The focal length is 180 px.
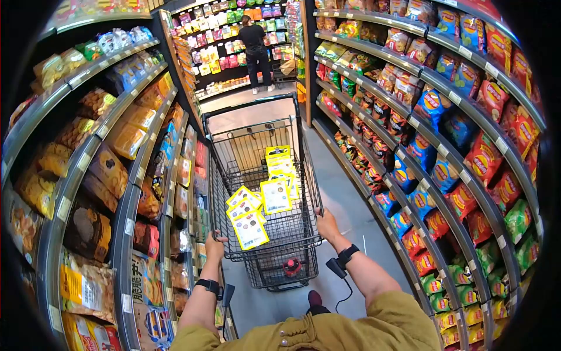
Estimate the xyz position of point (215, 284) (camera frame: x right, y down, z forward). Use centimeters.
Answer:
(-16.3, 29.1, 39.3)

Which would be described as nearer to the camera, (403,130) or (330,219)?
(330,219)

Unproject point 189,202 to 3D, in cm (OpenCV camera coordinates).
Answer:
(-65.6, 21.0, 124.4)

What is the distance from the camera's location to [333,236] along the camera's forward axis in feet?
1.50

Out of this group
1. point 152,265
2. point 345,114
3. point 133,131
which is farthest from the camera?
point 345,114

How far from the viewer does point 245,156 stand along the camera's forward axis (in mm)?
909

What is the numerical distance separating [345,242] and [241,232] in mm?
435

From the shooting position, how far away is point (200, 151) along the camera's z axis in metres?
1.79

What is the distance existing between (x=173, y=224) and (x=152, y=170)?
0.40 metres

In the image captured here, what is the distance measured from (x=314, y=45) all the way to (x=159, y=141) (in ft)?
5.54

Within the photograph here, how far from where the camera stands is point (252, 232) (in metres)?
0.71

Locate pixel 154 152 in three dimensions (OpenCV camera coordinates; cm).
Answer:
(-89.2, -15.7, 108.9)

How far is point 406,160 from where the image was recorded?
36.32 inches

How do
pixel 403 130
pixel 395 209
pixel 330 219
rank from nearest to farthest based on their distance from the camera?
pixel 330 219 < pixel 403 130 < pixel 395 209

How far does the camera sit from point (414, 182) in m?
0.90

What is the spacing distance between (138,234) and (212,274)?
49.7 centimetres

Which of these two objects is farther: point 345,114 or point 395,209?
point 345,114

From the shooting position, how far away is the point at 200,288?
35.8 cm

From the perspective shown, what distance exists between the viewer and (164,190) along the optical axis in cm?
89.8

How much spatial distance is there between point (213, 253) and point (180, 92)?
5.845 ft

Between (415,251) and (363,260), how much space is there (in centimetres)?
97.7

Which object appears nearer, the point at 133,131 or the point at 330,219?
the point at 330,219

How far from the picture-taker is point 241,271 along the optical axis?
1.28 metres
